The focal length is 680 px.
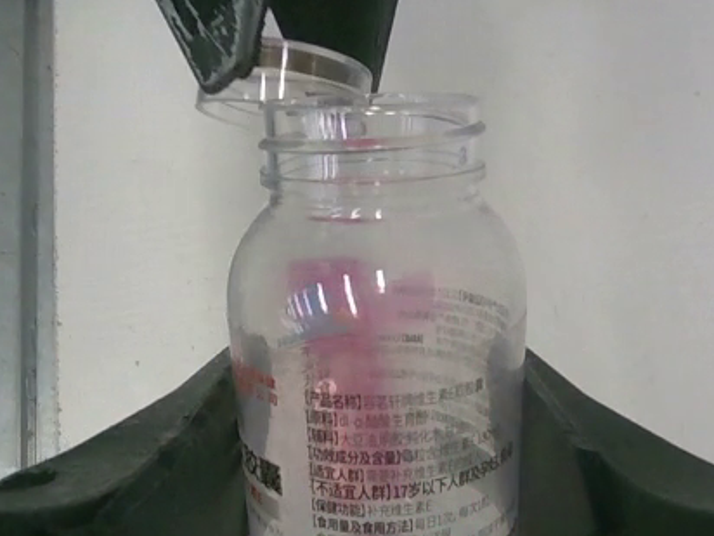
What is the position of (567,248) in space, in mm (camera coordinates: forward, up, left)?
(384, 11, -122)

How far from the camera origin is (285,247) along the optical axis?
3.89 inches

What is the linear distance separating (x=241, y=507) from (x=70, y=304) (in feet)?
0.91

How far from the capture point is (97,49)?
415 mm

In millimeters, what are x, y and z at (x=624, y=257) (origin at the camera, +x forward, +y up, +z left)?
(383, 6, -155)

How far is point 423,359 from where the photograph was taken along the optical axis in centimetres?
9.6

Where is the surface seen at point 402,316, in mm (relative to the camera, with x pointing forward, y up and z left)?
(95, -7, -7)

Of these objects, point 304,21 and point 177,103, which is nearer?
point 304,21

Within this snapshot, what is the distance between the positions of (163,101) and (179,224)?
0.08 metres

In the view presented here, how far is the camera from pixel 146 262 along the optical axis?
372 millimetres

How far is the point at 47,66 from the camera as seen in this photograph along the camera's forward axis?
41.2 cm

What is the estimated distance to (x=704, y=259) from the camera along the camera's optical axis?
0.39m

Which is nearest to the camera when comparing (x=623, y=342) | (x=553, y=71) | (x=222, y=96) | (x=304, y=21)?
(x=222, y=96)

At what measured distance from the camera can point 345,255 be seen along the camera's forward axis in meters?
0.10

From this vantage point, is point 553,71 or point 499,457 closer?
point 499,457

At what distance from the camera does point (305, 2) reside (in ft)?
0.54

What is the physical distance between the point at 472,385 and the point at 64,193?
0.34 m

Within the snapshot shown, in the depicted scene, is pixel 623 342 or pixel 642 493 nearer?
pixel 642 493

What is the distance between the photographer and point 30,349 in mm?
358

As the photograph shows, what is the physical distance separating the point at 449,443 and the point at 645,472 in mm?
31

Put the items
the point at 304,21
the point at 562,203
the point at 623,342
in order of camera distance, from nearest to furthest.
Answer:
the point at 304,21, the point at 623,342, the point at 562,203

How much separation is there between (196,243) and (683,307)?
0.908 feet

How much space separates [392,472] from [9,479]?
0.05m
